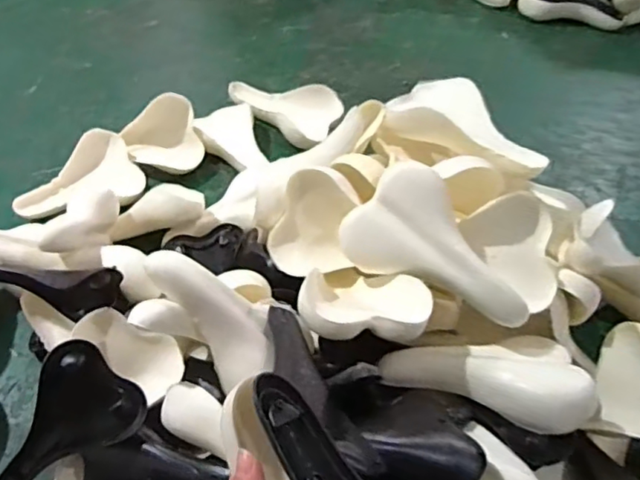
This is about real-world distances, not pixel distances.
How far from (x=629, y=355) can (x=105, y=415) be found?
714mm

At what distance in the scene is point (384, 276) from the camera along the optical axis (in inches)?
34.08

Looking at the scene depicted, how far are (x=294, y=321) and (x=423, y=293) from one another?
17.9cm

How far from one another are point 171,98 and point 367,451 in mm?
816

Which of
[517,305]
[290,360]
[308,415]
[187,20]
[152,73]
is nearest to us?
[308,415]

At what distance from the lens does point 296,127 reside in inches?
49.23

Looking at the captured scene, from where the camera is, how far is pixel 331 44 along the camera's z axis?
156.3 cm

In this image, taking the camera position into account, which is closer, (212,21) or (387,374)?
(387,374)

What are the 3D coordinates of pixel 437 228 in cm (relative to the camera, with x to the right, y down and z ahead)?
(14.6, -1.3, 81.2)

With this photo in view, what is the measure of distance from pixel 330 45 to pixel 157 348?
3.398 ft

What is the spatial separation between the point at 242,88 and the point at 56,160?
0.440 meters

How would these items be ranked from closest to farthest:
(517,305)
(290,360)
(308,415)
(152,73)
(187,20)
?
1. (308,415)
2. (290,360)
3. (517,305)
4. (152,73)
5. (187,20)

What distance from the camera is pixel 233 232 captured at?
0.951 m

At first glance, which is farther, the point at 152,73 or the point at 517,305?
the point at 152,73

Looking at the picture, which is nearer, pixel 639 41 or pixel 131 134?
pixel 131 134

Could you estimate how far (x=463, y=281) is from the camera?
804 millimetres

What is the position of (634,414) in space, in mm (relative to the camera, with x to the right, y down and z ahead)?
(412, 239, 871)

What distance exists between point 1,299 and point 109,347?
1.000 ft

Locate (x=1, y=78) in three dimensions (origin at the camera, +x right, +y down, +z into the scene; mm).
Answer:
(-764, -390, 1290)

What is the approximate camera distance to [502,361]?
811mm

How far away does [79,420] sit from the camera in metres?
0.699

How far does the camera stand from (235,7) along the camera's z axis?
1624 millimetres

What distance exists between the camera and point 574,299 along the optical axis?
0.901m
